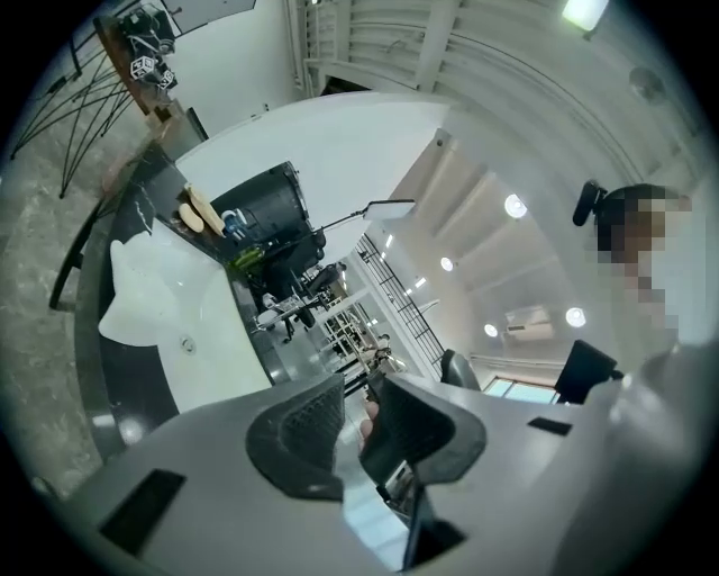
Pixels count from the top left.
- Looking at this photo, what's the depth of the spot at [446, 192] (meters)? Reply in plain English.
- Looks like 5.16 m.
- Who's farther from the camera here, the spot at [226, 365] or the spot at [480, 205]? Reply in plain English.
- The spot at [480, 205], it's more distant.
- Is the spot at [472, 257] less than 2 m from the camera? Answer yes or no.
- No.
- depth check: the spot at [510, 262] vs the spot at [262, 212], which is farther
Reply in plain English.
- The spot at [510, 262] is the farther one.
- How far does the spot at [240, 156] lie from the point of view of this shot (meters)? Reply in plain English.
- About 0.70 m.
